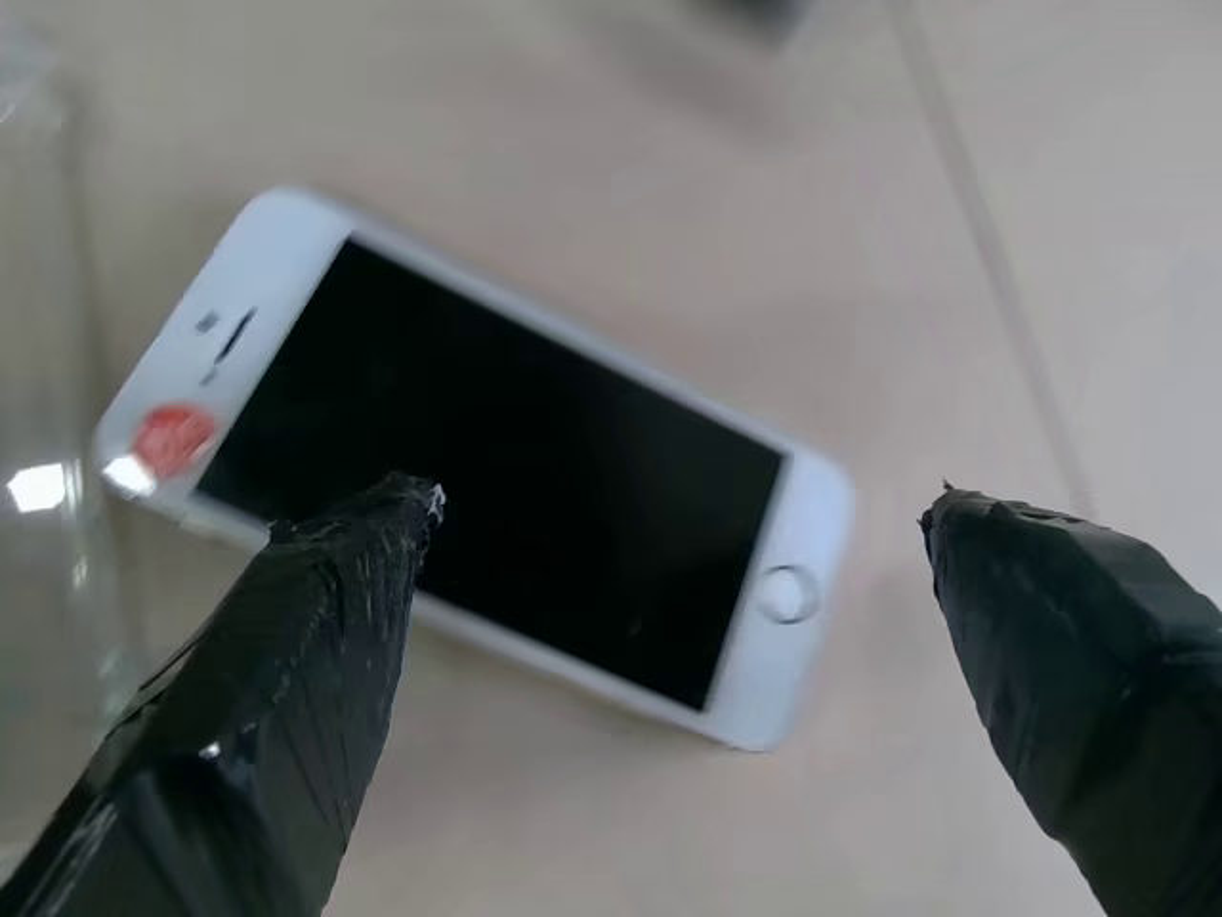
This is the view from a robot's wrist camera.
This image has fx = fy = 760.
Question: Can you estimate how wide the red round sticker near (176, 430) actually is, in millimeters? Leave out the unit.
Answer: 11

